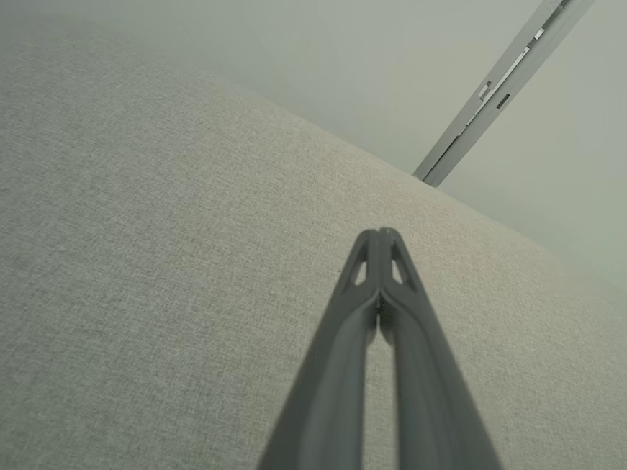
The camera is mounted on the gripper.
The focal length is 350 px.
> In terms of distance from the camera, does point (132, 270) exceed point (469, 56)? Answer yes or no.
No
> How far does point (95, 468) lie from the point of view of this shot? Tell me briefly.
It's about 16.1 cm away.
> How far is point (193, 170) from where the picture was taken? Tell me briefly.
Somewhere near 29.0 cm.
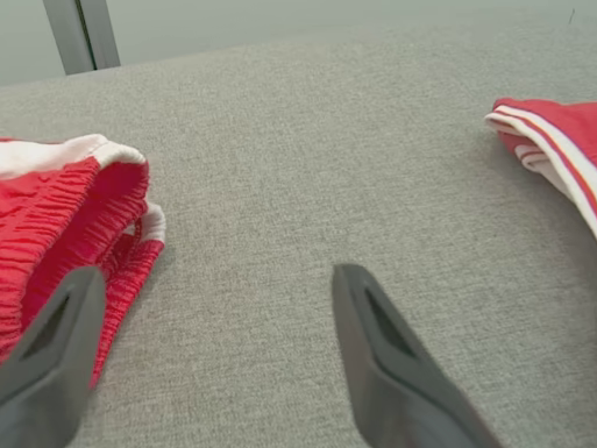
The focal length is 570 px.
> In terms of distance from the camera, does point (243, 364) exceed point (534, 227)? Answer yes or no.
No
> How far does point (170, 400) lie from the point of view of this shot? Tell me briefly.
It's about 19.0 cm away.
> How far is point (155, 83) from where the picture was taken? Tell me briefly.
Somewhere near 38.7 cm.
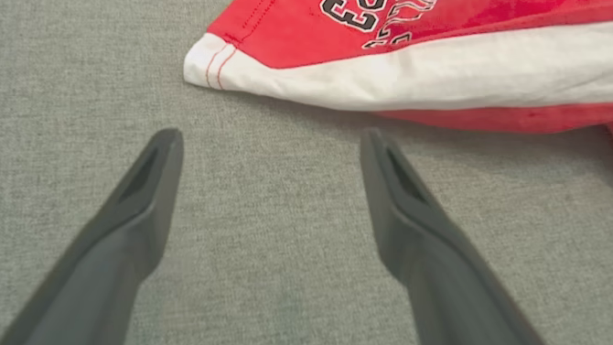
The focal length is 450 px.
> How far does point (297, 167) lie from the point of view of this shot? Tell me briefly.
It's about 19.0 cm away.
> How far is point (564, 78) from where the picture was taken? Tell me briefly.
Somewhere near 17.8 cm.
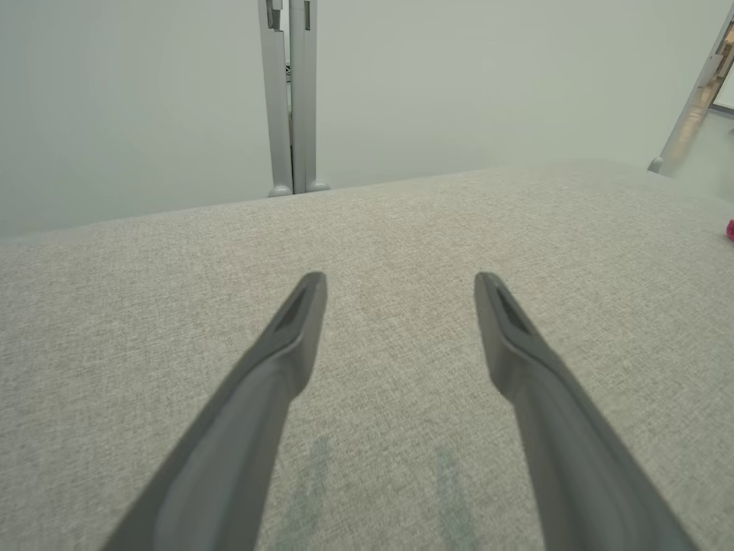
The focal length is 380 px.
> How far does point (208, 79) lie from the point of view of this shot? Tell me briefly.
It's about 48.4 cm away.
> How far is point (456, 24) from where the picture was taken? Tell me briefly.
Somewhere near 57.0 cm.
